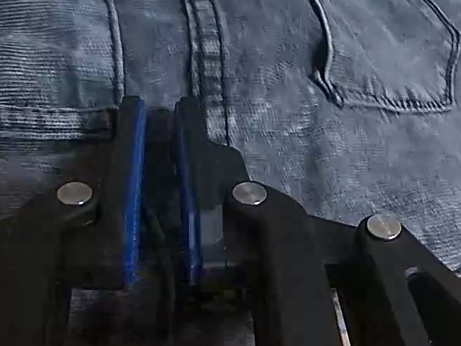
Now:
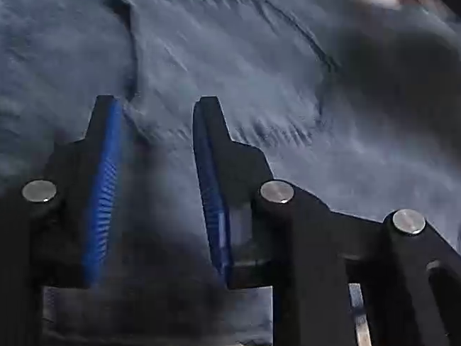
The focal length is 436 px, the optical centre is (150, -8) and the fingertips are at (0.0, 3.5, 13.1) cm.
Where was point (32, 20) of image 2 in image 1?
out of view
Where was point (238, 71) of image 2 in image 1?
[386, 38]
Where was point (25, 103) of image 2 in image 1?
[228, 47]
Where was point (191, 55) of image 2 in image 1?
[346, 17]
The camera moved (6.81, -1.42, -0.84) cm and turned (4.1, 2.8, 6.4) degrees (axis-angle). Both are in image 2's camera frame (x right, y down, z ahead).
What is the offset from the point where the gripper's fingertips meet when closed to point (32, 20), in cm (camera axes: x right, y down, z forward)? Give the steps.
Match in image 1: out of view, so can't triangulate
Depth ~ 20.6 cm
Right of the camera = (x - centre x) * depth / focal length = (32 - 150) * 20.6 / 436 = -5.6 cm
Down from the camera = (y - centre y) * depth / focal length = (20 - (-8)) * 20.6 / 436 = 1.3 cm
From the fingertips = (right, down, depth) - fingertips = (-5.6, 1.3, 20.6) - (0.0, 3.5, 13.1) = (-5.6, -2.2, 7.5) cm
Would the fingertips close on that exact spot? no
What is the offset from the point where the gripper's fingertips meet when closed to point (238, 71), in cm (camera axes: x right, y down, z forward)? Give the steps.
Match in image 1: (386, 38)
Lens distortion: too large to triangulate
Depth ~ 21.4 cm
Right of the camera = (x - centre x) * depth / focal length = (238 - 150) * 21.4 / 436 = 4.3 cm
Down from the camera = (y - centre y) * depth / focal length = (71 - (-8)) * 21.4 / 436 = 3.9 cm
From the fingertips = (right, down, depth) - fingertips = (4.3, 3.9, 21.4) - (0.0, 3.5, 13.1) = (4.3, 0.4, 8.3) cm
Would the fingertips close on that exact spot? no
